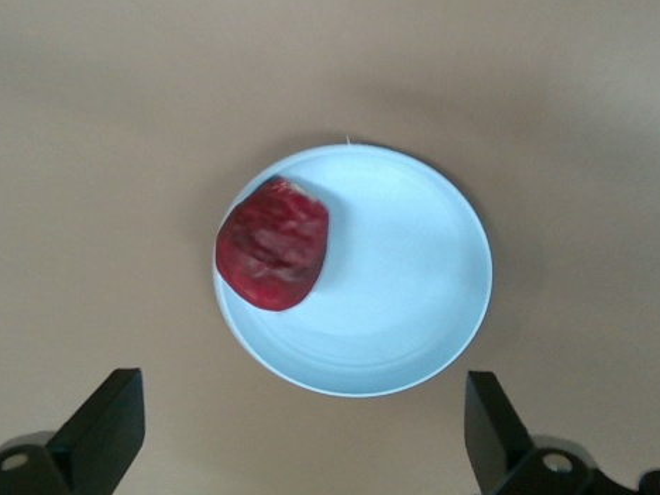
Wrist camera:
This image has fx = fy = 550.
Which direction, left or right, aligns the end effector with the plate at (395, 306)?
Measured against the claw, the plate at (395, 306) lies right.
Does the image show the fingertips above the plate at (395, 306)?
No.
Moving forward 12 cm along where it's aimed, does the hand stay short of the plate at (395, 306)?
Yes.
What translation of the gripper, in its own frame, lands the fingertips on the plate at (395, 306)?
Using the gripper's own axes, the move from the fingertips to the plate at (395, 306) is 5.3 cm right, 4.3 cm down and 24.7 cm forward.
